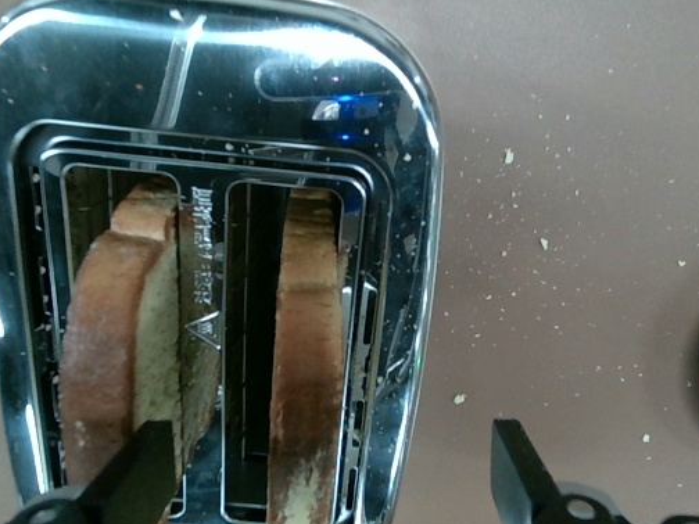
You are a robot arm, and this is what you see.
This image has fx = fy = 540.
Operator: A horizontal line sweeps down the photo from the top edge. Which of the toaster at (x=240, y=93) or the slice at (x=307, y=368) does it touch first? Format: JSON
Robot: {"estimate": "the toaster"}
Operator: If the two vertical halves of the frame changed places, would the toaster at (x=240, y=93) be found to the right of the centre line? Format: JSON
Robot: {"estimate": "yes"}
